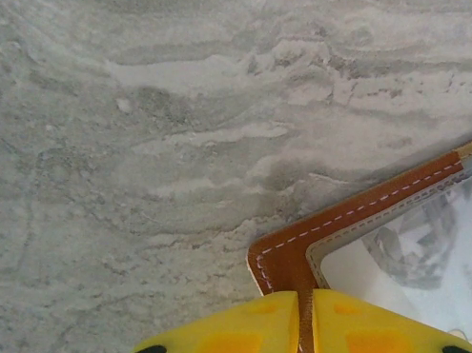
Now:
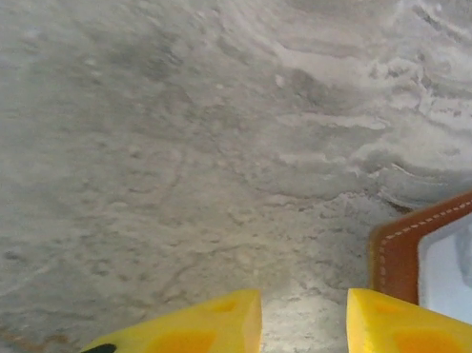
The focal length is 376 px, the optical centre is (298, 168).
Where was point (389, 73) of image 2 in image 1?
[277, 63]
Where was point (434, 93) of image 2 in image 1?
[352, 74]
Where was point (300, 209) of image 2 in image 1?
[195, 246]
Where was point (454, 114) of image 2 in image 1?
[391, 95]
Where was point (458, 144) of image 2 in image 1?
[406, 131]
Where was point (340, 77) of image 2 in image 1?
[206, 83]
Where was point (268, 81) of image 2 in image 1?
[109, 108]
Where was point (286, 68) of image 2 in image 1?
[128, 87]
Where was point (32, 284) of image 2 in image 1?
out of view
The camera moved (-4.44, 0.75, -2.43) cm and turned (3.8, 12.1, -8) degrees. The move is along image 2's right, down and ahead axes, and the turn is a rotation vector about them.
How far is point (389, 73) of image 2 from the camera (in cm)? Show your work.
Match in image 1: (277, 63)
Lens distortion: small
With the camera's turn undone = (277, 63) rotated by (-3.8, -12.1, 8) degrees = (210, 79)
Shift in x = 210 - 389 = -179 px
Pixels from centre = 210 - 298 = -88 px
Depth = (focal length × move right - pixels from centre × move ahead) / shift = (376 × (-4.44) - (-88) × (-2.43)) / (-179) = (-1669.44 - 213.84) / (-179) = -1883.28 / (-179) = 10.5 cm
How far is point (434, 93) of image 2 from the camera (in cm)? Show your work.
Match in image 1: (352, 74)
Lens distortion: small
With the camera's turn undone = (352, 74) rotated by (-3.8, -12.1, 8) degrees = (283, 104)
Shift in x = 283 - 434 = -151 px
Pixels from centre = 283 - 298 = -15 px
Depth = (focal length × move right - pixels from centre × move ahead) / shift = (376 × (-4.44) - (-15) × (-2.43)) / (-151) = (-1669.44 - 36.45) / (-151) = -1705.89 / (-151) = 11.3 cm
